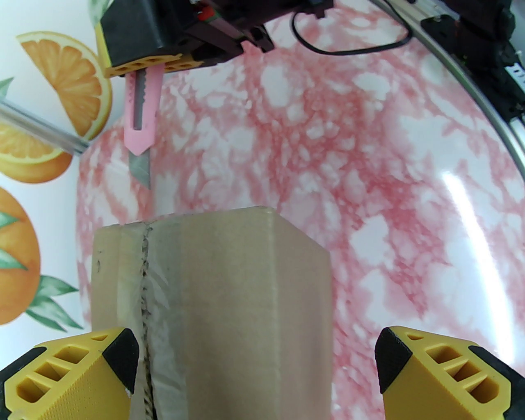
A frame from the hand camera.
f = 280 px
Query: What side-to-side motion aligns the claw with the pink utility knife at pixel (144,82) in centimeters?
Result: 5.8 centimetres to the left
Query: how much further does the gripper need to advance to be level with the pink utility knife at pixel (144,82)
Give it in centimeters.
Result: 10.8 centimetres
Query: What lateral offset separates the small brown cardboard box at pixel (223,298) from the gripper's fingertips in centimeters?
Result: 0.8 centimetres to the left
Query: Which direction, up or down in its own view, must the hand go to point right at the pink utility knife at pixel (144,82)?
Result: up
